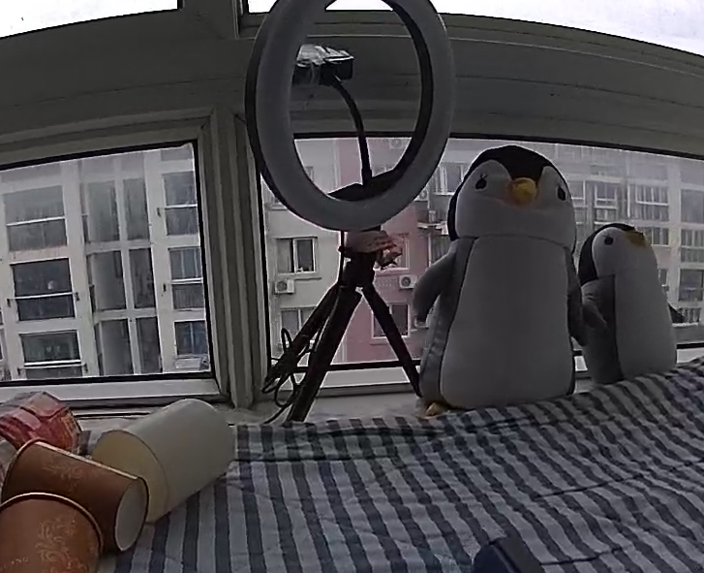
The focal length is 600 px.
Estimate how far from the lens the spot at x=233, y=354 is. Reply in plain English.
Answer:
That's 665 millimetres.
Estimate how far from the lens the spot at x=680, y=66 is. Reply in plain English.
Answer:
That's 750 millimetres.
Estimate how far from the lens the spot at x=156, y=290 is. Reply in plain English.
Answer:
That's 699 millimetres.
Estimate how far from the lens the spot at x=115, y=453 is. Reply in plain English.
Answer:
That's 381 millimetres.
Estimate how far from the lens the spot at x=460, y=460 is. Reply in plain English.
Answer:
That's 500 millimetres.
